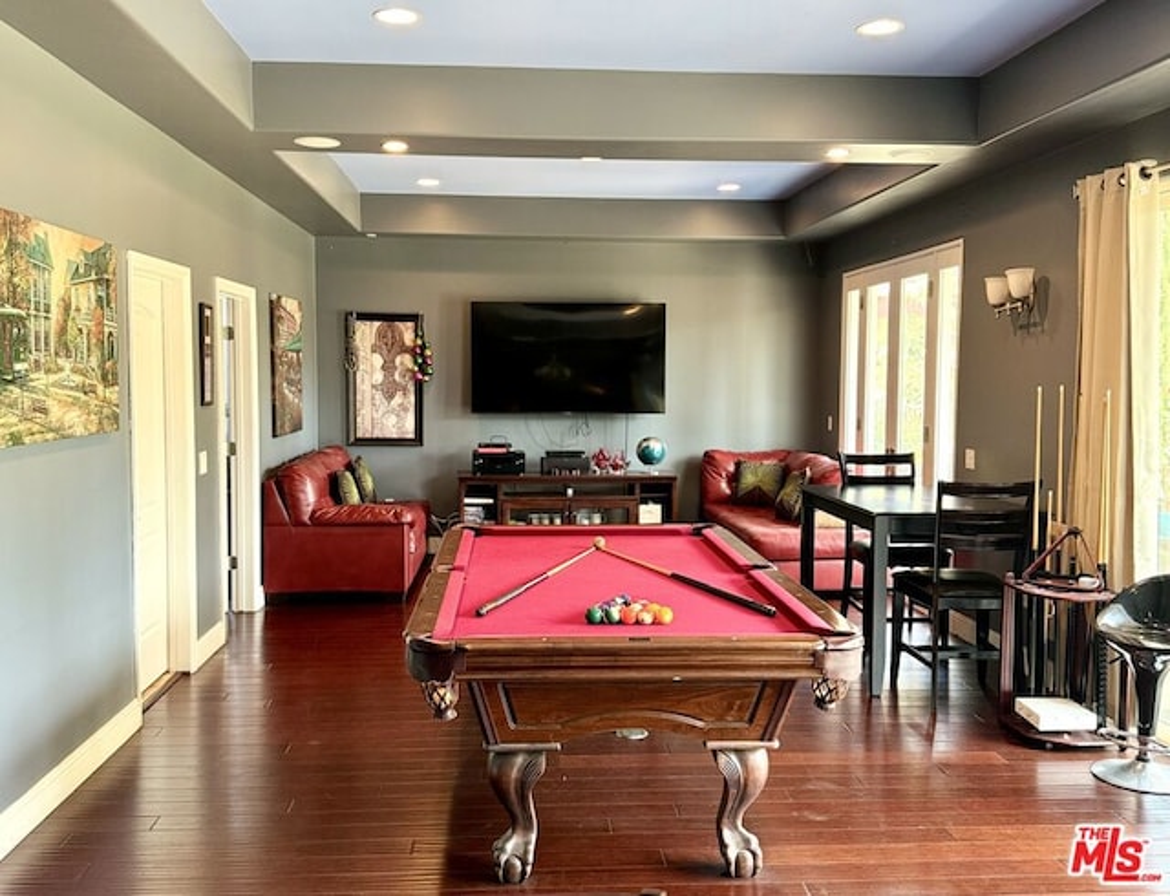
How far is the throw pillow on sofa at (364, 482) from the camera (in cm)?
749.6
